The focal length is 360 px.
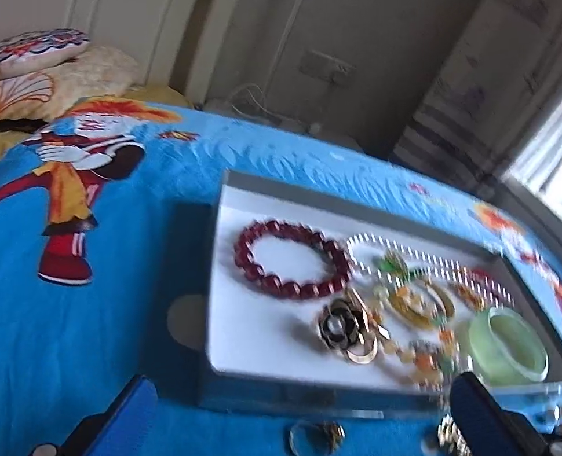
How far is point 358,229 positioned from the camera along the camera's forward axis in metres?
0.292

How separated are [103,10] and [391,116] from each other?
3.388 feet

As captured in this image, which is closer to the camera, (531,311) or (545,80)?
(531,311)

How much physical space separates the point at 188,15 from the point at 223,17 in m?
0.108

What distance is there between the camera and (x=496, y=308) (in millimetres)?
241

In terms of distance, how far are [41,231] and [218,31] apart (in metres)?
0.969

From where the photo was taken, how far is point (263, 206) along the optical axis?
10.60 inches

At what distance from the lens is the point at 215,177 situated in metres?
0.308

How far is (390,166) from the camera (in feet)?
1.700

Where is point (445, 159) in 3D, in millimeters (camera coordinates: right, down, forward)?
(448, -202, 906)

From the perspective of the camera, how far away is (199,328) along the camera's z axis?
6.77 inches

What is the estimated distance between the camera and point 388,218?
0.293m

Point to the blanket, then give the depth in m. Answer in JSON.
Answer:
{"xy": [15, 337], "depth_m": 0.127}

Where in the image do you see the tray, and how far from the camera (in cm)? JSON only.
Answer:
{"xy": [305, 398], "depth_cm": 13.4}

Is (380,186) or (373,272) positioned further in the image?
(380,186)

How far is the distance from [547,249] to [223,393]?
680mm

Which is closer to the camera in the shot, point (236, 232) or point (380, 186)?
point (236, 232)

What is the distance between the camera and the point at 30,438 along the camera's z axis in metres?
0.095

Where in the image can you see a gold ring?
(314, 438)

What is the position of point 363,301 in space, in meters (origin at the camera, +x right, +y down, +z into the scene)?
(0.053, 0.047, 0.223)

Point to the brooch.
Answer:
(453,441)
